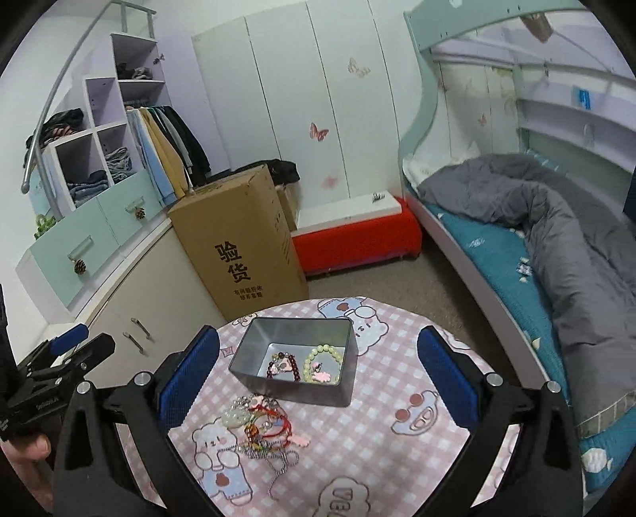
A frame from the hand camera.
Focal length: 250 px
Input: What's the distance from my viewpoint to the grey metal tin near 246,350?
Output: 0.308 metres or so.
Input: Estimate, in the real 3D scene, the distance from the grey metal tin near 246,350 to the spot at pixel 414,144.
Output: Approximately 1.586 metres.
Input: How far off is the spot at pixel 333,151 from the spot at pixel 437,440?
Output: About 1.561 metres apart.
